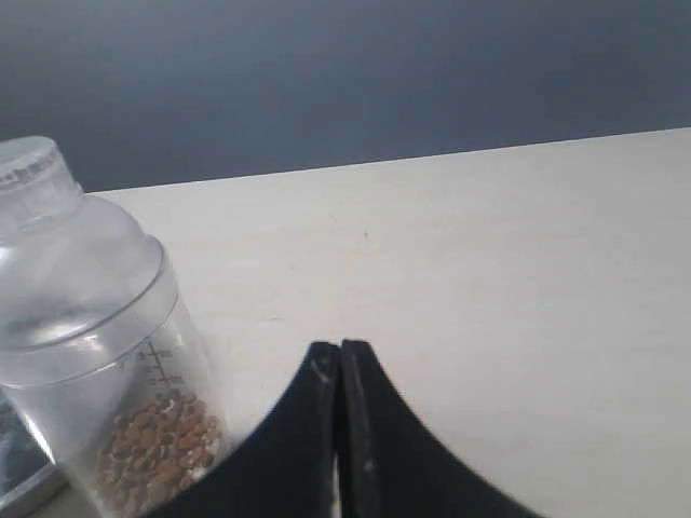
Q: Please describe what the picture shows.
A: The picture shows a mostly empty pale surface against a grey-blue background, with a transparent container of brown pellets at the left and a black gripper in the foreground.
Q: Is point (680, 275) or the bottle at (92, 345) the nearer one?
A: bottle at (92, 345)
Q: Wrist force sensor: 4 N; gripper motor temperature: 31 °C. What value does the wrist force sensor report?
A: The wrist force sensor reports 4 N.
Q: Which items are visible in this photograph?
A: A clear container holding brown pellets, a pale flat surface, part of a grey object and a black gripper are visible.
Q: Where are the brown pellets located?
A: Inside the clear container.
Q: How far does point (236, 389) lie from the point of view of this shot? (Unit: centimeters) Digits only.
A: 35.1
